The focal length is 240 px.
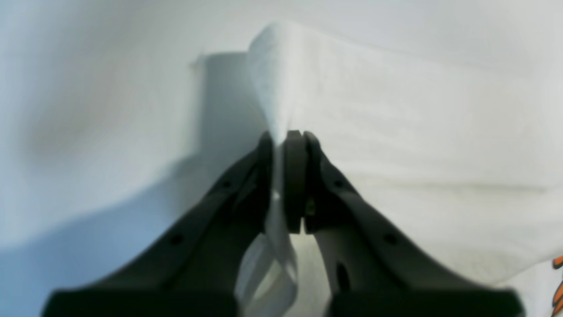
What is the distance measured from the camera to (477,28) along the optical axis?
0.163 meters

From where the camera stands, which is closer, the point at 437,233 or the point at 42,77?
the point at 42,77

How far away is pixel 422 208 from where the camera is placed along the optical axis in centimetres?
15.0

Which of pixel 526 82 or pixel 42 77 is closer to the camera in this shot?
pixel 42 77

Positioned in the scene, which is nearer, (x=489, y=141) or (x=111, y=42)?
(x=111, y=42)

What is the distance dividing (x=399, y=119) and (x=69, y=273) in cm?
19.0

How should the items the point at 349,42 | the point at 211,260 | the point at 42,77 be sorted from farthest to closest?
the point at 349,42
the point at 42,77
the point at 211,260

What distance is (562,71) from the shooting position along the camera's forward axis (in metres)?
0.176

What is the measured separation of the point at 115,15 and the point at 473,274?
0.258 meters

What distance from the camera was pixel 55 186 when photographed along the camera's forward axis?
0.110 metres

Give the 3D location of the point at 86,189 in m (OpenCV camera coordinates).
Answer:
(-0.095, 0.014, 0.112)

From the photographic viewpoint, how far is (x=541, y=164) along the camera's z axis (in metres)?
0.167

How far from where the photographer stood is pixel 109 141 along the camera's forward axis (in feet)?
0.380

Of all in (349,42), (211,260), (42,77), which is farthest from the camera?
(349,42)

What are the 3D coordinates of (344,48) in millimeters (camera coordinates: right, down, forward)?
(36, -70, 147)

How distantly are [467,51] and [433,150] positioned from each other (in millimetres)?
75

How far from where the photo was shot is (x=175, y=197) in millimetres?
119

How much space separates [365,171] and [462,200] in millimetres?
70

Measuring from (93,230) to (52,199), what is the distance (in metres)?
0.023

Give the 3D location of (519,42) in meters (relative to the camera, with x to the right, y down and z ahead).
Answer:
(0.169, -0.086, 0.169)

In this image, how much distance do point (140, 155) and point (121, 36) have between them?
0.062 metres

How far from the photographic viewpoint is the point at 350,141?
0.457ft

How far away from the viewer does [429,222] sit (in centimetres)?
15.0
